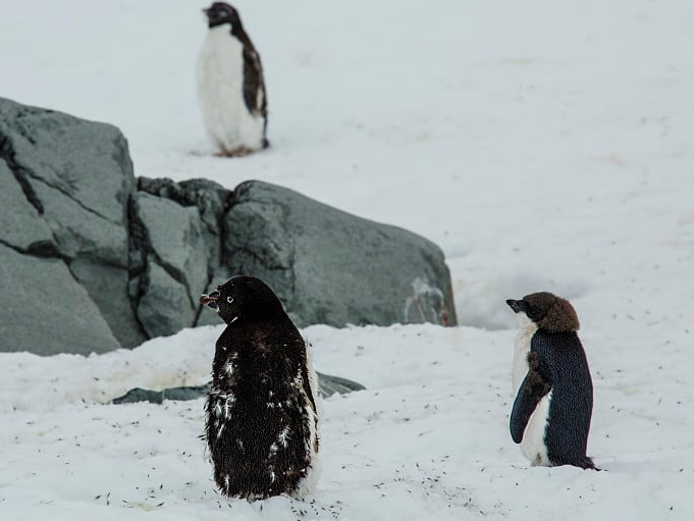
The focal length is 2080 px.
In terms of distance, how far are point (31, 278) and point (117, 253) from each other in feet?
3.50

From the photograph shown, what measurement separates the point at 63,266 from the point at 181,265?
1139 millimetres

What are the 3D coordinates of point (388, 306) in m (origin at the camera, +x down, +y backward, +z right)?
(0.44, -19.78, 0.40)

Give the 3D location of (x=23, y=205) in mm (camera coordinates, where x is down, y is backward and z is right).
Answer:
(-480, -18122, -2815)

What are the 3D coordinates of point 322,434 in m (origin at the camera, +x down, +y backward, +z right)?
(1.15, -13.76, -0.16)

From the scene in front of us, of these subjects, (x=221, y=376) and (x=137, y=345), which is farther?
(x=137, y=345)

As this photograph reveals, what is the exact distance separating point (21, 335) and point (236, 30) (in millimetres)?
14182

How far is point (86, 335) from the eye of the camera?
57.2ft

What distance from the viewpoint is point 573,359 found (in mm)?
11597

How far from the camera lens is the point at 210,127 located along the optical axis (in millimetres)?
31023

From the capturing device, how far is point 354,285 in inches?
774

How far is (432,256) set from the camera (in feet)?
68.1

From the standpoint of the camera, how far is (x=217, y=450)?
9.68 metres

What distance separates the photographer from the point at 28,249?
17841mm

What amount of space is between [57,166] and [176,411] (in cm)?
533

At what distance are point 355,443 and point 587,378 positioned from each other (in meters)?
2.20

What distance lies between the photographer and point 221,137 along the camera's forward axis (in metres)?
30.9

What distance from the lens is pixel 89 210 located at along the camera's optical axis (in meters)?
18.6

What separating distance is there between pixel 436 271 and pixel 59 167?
403 centimetres

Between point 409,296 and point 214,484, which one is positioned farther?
point 409,296

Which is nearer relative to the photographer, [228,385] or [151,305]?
[228,385]
